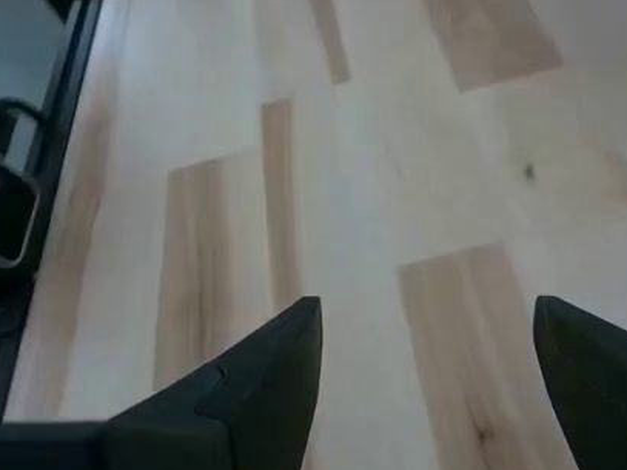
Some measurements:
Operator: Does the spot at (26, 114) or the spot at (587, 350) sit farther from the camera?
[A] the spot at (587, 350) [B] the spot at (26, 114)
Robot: [B]
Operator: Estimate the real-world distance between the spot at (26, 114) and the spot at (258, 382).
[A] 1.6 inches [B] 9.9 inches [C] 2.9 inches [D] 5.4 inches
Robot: [B]
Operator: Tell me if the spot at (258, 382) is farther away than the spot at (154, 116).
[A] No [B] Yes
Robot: [A]
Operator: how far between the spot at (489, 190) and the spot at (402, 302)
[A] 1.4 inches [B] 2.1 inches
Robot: [B]
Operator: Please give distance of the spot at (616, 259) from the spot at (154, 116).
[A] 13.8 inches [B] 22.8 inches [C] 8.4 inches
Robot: [C]
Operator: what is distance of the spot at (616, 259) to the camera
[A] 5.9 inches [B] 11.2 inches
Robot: [A]
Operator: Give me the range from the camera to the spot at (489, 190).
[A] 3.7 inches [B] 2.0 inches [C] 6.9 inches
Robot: [C]
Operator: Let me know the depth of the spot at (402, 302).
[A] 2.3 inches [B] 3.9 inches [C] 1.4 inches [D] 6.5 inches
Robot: [D]
